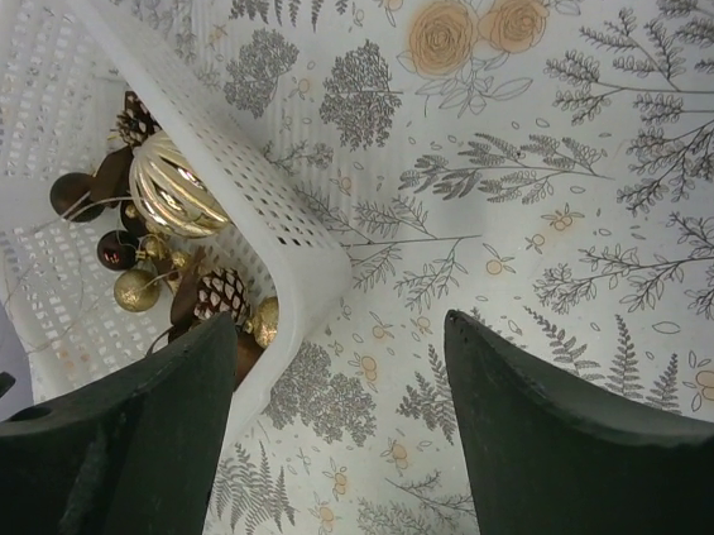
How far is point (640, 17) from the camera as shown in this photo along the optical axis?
0.705 ft

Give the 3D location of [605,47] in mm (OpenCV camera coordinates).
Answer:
(113, -100, 224)

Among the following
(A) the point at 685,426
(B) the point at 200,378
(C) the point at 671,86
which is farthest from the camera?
(C) the point at 671,86

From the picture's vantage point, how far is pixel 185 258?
39.8cm

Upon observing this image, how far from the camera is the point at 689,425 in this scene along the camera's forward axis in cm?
6.8

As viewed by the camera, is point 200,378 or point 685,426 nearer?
point 685,426

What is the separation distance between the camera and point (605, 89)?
22.6cm

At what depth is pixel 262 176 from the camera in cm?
29.1

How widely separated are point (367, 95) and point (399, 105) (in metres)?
0.024

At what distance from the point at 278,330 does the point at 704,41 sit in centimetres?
21.6

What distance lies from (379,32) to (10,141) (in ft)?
1.006

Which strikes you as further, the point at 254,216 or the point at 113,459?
the point at 254,216

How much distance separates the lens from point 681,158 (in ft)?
0.703

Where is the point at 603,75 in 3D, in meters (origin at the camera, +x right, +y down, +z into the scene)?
(0.113, -0.088, 0.226)

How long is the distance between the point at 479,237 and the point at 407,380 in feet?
0.335

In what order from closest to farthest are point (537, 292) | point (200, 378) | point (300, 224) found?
point (200, 378) < point (537, 292) < point (300, 224)

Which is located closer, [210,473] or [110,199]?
[210,473]

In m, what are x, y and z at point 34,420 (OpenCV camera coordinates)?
(-0.046, 0.022, 0.068)

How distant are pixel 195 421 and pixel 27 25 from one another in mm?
364

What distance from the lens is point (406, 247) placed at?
298 millimetres

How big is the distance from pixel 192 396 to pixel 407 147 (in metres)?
0.217

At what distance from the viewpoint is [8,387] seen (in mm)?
299

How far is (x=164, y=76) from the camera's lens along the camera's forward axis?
0.937 ft
